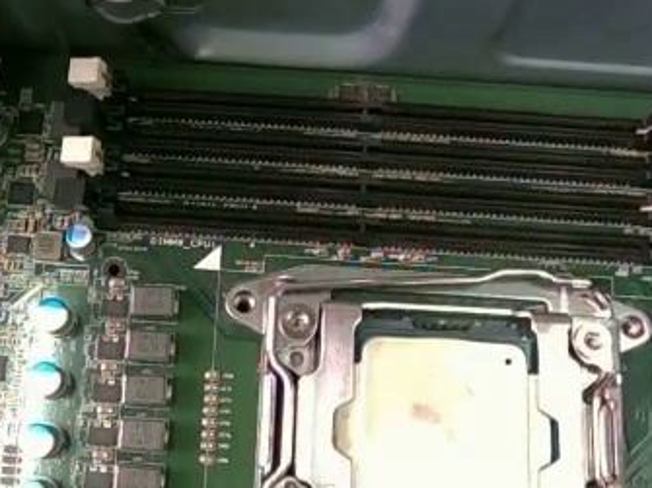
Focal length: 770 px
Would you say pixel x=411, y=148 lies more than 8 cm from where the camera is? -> yes
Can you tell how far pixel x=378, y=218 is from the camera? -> 19 cm
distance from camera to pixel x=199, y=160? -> 19 cm
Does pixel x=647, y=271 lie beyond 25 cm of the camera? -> no
